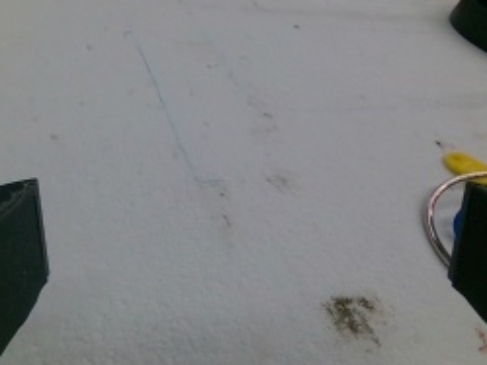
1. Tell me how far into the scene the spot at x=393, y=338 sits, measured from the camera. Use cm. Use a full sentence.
The camera is separated from the spot at x=393, y=338 by 17.1 centimeters.
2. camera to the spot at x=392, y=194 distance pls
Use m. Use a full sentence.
Along the camera's viewing axis, the spot at x=392, y=194 is 0.234 meters out.
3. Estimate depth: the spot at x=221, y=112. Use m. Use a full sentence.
The spot at x=221, y=112 appears at a camera distance of 0.246 meters.
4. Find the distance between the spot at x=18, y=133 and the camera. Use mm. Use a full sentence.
In camera coordinates, the spot at x=18, y=133 has a depth of 192 millimeters.
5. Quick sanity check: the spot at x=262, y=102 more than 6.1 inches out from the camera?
yes
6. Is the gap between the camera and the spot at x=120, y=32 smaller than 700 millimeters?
yes
